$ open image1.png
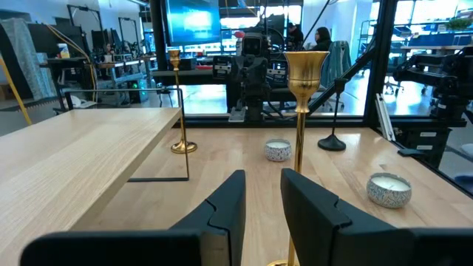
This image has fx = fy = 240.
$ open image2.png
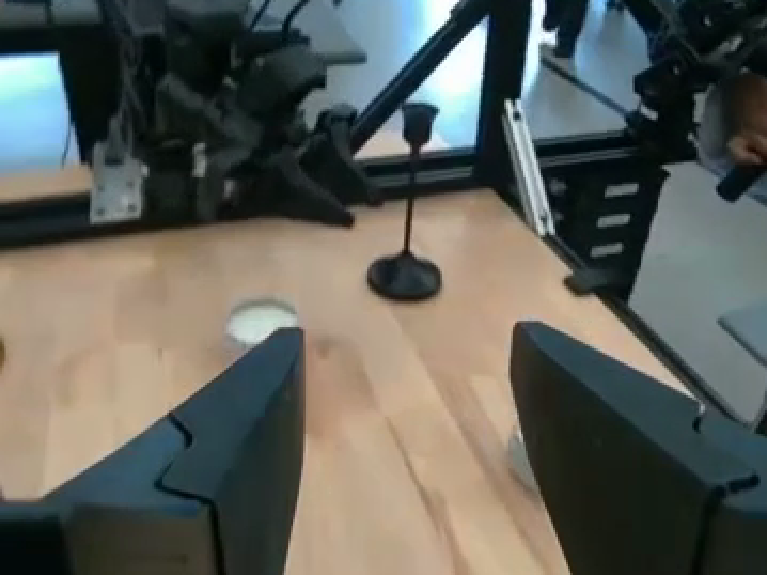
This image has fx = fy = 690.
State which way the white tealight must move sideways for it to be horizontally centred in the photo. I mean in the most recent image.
right
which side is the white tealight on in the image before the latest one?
right
